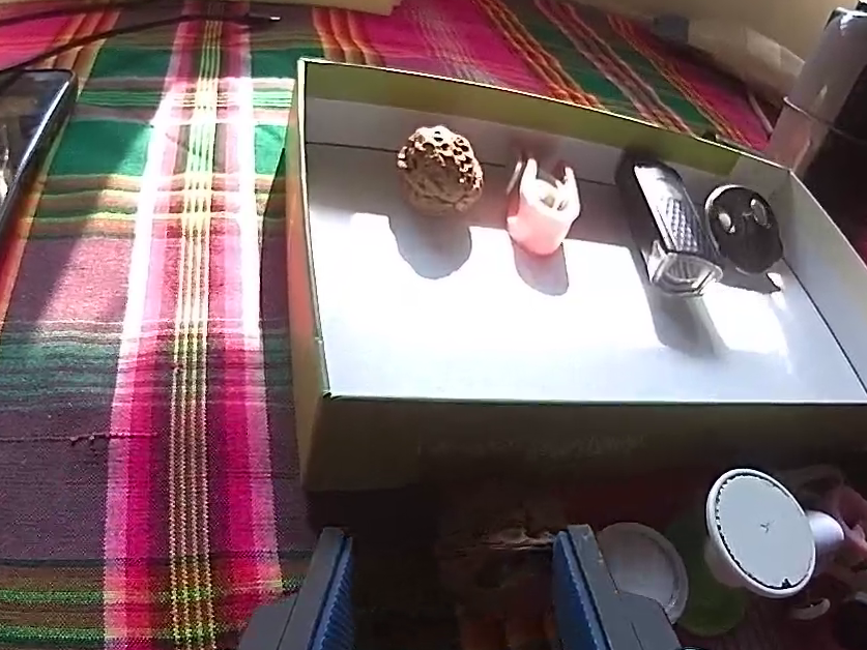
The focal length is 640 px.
I need the width of the pink clip seen at <545, 203>.
Options: 2.5 centimeters | 8.2 centimeters | 5.5 centimeters | 3.7 centimeters
2.5 centimeters
I need the width of the walnut seen at <441, 171>.
Options: 1.5 centimeters | 2.7 centimeters
2.7 centimeters
What distance separates the pink clip seen at <545, 203> from the camera?
Options: 22.3 centimeters | 14.3 centimeters | 9.1 centimeters | 35.0 centimeters
22.3 centimeters
